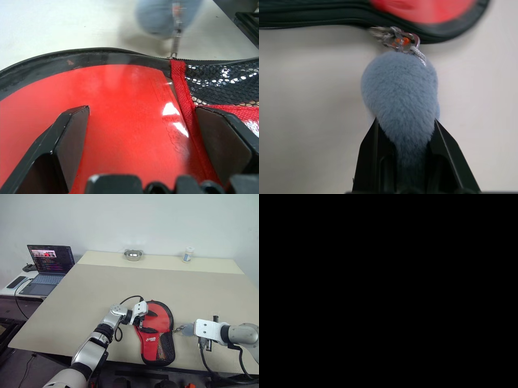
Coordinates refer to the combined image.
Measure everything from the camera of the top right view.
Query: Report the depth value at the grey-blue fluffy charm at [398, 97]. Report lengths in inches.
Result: Estimated at 2.6 in.
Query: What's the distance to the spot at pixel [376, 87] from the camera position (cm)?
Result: 7.3 cm, roughly.
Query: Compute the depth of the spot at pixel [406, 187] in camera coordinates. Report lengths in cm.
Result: Roughly 6.3 cm from the viewpoint.
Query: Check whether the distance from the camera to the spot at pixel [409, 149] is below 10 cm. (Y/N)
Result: Y
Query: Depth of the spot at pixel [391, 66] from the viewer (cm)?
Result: It's about 7.4 cm away.
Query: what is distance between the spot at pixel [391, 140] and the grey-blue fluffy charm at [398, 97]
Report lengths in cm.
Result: Somewhere around 1.8 cm.
